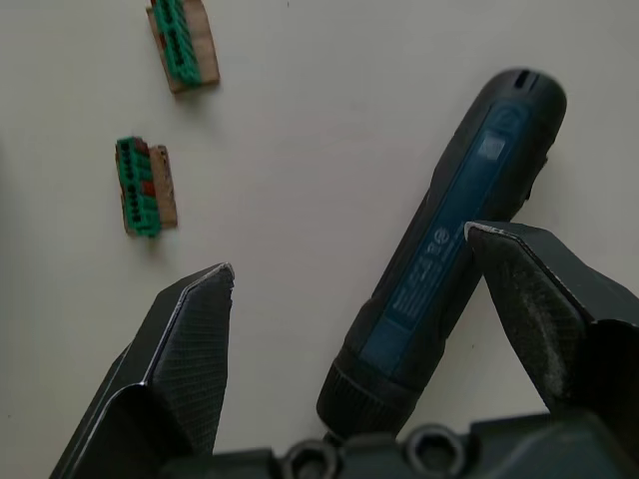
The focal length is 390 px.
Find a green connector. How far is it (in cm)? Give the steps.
Location: (176, 42)
Opposite edges: (163, 45), (191, 38)
Span in the image = sqrt((191 - 163)^2 + (45 - 38)^2) = 29 px
Real span: about 1.2 cm
Distance from the camera = focal length * real span / span in the image = 390 * 1.2 / 29 = 16.1 cm
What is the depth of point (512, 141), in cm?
13.7
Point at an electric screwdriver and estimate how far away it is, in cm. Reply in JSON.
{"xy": [493, 159], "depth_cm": 13.8}
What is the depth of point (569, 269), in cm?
6.7
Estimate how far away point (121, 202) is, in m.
0.173
